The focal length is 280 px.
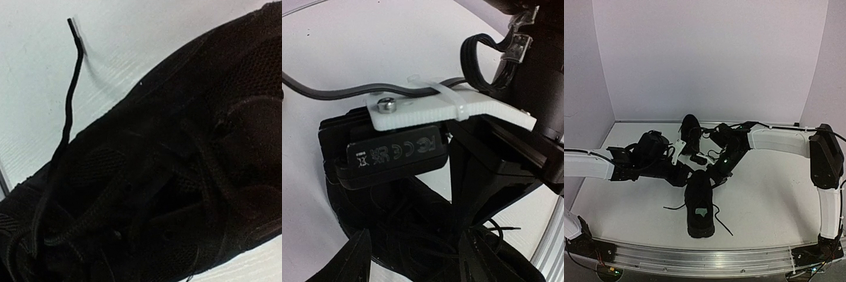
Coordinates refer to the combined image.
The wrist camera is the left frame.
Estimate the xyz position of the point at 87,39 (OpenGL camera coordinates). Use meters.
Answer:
(-0.037, 0.074, -0.194)

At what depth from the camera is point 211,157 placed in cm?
9.0

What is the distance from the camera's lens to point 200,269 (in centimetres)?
10.8

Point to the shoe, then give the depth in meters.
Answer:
(227, 164), 0.093 meters

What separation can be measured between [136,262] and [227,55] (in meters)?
0.084

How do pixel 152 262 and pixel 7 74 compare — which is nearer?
pixel 152 262

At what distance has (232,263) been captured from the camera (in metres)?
0.168

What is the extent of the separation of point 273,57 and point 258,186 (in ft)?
0.144

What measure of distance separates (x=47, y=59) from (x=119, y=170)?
14.9cm

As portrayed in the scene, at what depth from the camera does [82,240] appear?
0.097 metres

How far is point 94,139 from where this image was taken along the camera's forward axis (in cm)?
12.2

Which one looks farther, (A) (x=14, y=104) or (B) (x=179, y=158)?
(A) (x=14, y=104)

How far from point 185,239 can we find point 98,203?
0.034 meters

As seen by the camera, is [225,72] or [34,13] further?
[34,13]

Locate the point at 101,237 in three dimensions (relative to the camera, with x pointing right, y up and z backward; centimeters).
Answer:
(-1.3, -3.5, -9.7)

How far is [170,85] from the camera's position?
4.42 inches

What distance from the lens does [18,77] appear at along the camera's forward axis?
0.236m

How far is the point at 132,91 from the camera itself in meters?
0.134
